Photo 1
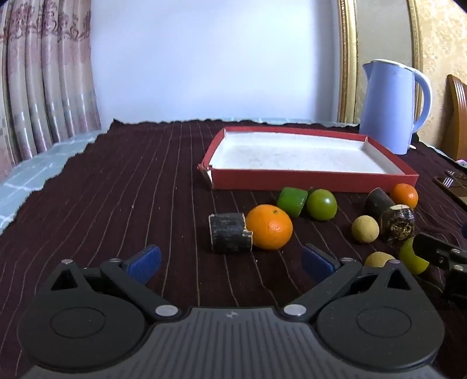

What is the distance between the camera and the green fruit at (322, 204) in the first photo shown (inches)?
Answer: 8.3 inches.
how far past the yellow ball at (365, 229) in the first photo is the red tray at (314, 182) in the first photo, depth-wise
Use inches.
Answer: 3.1 inches.
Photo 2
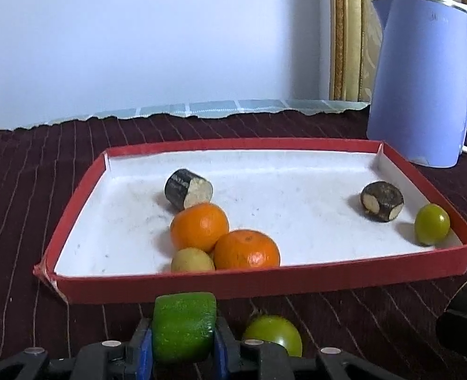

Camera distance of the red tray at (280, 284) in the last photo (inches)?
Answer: 8.4 inches.
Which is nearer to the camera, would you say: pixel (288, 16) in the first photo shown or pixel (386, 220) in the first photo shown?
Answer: Pixel (386, 220) in the first photo shown.
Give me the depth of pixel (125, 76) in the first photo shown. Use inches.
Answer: 35.1 inches.
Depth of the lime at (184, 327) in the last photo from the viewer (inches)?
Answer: 5.0 inches.
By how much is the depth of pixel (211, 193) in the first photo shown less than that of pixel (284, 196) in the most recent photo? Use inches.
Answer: 2.3 inches.
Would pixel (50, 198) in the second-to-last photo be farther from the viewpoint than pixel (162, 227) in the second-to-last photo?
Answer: Yes.
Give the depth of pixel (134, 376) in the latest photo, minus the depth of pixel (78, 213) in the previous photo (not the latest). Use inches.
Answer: -5.7 inches.
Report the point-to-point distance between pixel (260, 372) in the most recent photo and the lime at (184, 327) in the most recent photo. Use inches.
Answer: 2.0 inches.
